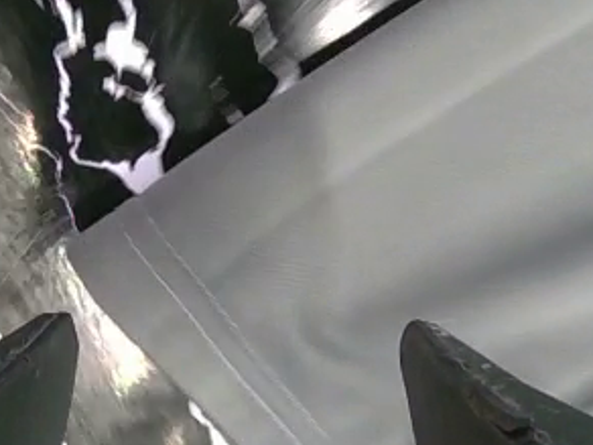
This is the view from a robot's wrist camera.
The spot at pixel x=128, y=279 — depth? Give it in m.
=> 0.192
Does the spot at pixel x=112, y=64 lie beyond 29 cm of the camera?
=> no
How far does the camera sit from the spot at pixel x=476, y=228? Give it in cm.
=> 20.1
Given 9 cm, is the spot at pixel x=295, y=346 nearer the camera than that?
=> no
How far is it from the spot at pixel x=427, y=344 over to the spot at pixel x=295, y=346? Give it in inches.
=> 3.0
